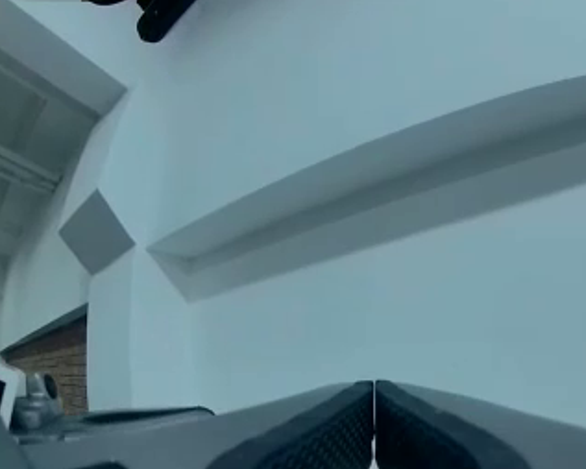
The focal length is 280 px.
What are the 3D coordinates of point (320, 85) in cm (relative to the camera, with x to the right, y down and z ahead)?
(5.4, -37.2, 66.4)

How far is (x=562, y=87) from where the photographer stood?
34.3 cm

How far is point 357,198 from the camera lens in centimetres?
67.3

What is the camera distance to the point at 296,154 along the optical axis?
2.027ft

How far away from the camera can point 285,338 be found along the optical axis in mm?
662

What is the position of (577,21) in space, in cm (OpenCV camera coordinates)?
(59.8, -52.1, 33.5)

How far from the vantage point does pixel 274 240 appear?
2.545 ft

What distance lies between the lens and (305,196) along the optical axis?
68.6cm

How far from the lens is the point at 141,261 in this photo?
837mm

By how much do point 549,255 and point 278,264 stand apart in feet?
2.078

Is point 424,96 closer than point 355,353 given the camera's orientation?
Yes

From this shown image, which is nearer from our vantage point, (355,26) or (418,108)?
(418,108)

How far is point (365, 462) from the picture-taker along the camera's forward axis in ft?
0.296

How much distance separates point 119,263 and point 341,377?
0.766 metres

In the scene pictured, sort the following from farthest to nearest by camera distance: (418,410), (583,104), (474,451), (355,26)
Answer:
(355,26)
(583,104)
(418,410)
(474,451)

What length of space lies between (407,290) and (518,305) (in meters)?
0.225

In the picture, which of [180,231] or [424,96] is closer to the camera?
[424,96]

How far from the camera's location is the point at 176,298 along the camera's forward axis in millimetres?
891

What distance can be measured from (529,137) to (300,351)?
0.736 metres

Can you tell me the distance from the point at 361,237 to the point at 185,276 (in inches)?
24.28

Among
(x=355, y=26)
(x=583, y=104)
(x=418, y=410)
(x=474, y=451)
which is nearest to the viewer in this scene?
(x=474, y=451)

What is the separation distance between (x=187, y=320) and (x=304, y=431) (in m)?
0.903

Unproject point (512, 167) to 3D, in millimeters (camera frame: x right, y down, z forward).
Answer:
(466, -157, 477)
